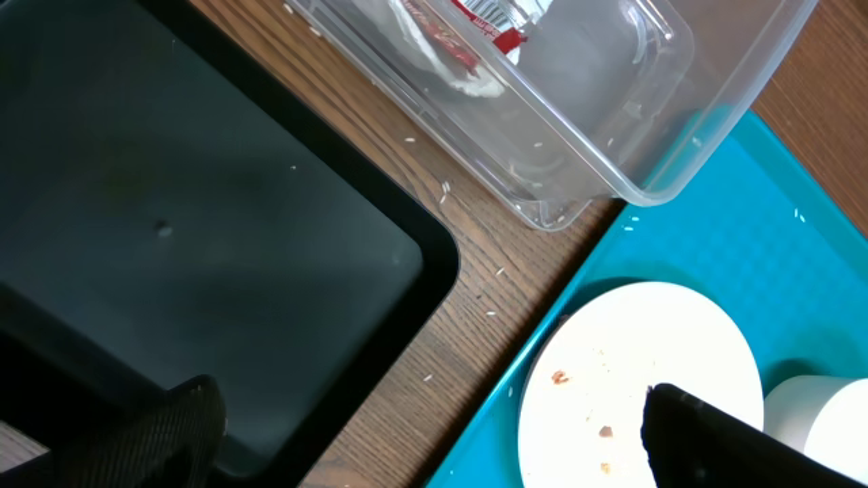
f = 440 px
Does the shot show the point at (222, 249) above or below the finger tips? Above.
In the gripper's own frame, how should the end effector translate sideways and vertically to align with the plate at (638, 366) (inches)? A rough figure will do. Right: 5in / down: 5in.
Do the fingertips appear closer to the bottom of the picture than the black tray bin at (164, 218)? Yes.
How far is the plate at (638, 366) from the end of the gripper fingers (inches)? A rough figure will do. 10in.
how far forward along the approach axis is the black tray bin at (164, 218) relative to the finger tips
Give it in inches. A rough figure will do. 6in.
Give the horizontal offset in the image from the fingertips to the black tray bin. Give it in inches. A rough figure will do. Left: 6in.
